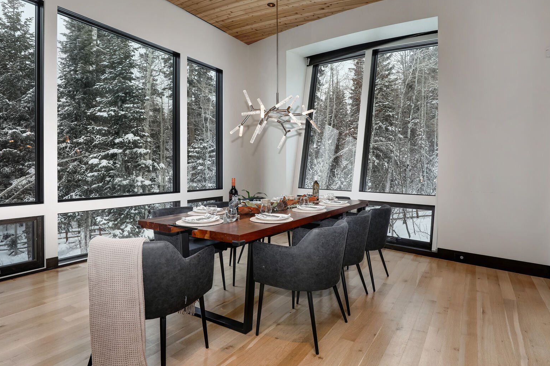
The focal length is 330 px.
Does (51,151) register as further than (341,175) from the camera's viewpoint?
No

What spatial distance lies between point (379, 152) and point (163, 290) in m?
3.93

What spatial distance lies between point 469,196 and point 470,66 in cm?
153

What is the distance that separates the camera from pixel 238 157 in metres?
5.78

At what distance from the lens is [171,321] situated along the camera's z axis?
2.45m

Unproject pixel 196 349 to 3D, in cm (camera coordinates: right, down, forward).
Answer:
(-48, 102, 206)

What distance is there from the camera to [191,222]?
236 cm

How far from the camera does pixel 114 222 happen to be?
13.5 feet

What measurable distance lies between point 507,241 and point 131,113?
4678mm

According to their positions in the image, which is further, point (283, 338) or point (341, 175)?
point (341, 175)

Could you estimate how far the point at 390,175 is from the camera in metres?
4.73

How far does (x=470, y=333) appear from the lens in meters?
2.20

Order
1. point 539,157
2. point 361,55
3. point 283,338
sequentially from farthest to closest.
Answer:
point 361,55
point 539,157
point 283,338

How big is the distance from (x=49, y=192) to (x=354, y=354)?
330cm

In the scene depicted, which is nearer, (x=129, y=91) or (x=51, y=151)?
(x=51, y=151)

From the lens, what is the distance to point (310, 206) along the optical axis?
311cm

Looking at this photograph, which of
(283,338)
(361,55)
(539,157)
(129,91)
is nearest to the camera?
(283,338)

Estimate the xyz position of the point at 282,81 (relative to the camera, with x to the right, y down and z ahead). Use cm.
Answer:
(14, -167, 546)

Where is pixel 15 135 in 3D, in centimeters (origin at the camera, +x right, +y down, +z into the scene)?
(-249, -46, 330)

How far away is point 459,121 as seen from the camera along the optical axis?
387 cm

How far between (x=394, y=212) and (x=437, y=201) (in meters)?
0.70

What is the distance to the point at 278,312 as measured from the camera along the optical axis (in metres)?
2.59

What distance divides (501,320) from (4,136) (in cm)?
454
